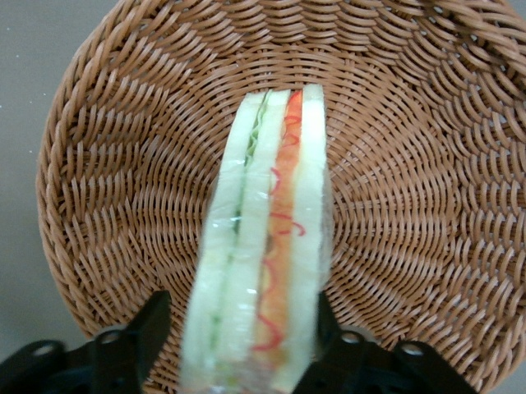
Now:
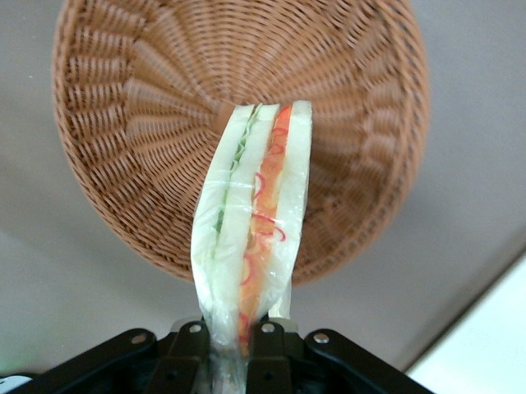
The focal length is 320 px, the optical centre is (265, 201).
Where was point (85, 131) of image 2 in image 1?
[77, 205]
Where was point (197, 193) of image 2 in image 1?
hidden
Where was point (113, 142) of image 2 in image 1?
[113, 219]
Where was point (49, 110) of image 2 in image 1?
[19, 154]
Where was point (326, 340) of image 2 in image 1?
on the gripper
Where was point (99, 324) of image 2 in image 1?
out of view
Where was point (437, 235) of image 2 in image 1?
[509, 380]
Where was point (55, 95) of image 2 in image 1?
[44, 153]
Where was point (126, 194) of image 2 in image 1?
[121, 291]
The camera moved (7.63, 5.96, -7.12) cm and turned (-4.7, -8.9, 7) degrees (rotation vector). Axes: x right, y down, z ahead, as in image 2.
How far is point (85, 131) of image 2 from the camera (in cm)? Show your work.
Match in image 1: (77, 205)
Lens distortion: small
With the camera's turn undone = (77, 205) rotated by (4.7, 8.9, -7) degrees = (139, 198)
Shift in y = 198 - 131 = 67 px
Pixels from centre = 198 - 201 = -3 px
Depth = (focal length * move down - pixels from centre * move ahead) / shift = (320 * 5.96 - (-3) * (-7.12)) / 67 = (1907.2 - 21.36) / 67 = 1885.84 / 67 = 28.1 cm
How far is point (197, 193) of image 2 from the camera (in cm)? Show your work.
Match in image 1: hidden, so can't triangulate
Estimated depth ~ 31.2 cm
